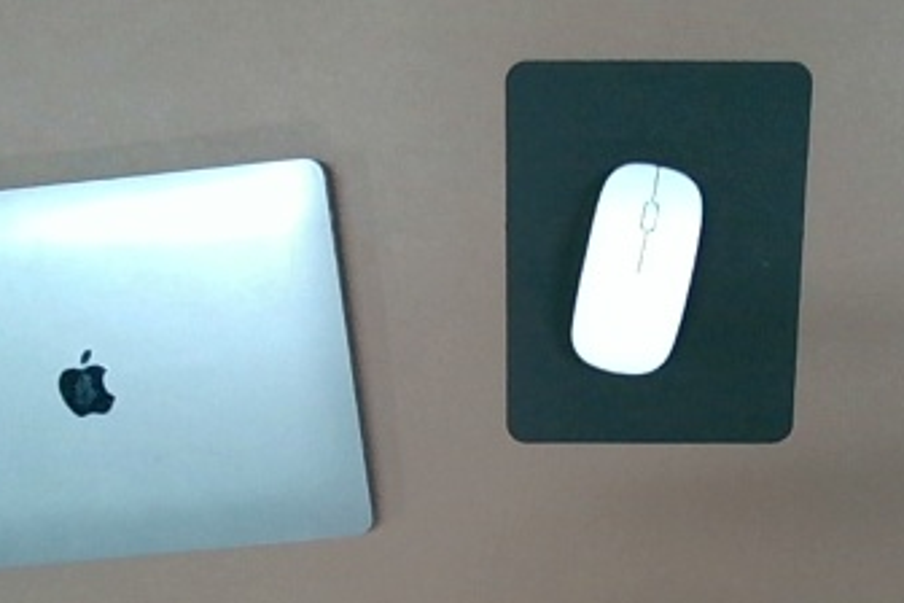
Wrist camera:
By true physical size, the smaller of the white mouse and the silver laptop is the white mouse.
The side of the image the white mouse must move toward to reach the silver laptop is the left.
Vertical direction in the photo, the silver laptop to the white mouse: up.
